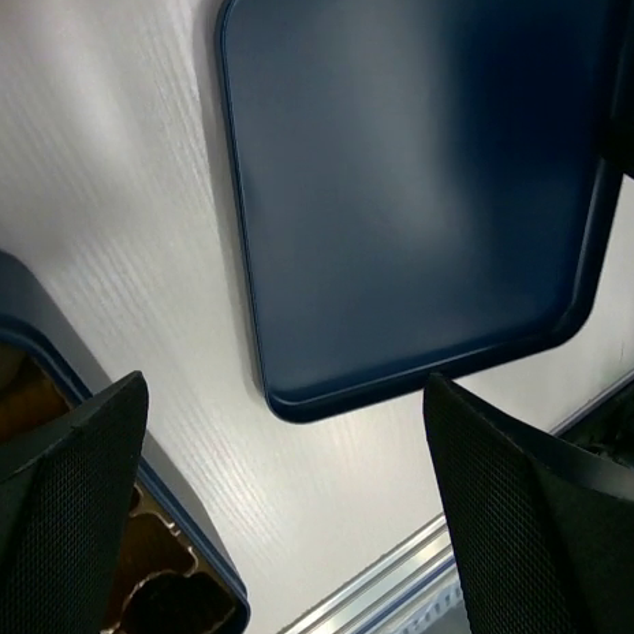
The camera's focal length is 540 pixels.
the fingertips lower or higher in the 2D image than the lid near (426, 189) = lower
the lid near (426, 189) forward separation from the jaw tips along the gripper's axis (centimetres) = 11.9
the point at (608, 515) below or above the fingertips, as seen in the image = below
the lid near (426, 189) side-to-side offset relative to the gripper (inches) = 2.5 to the right
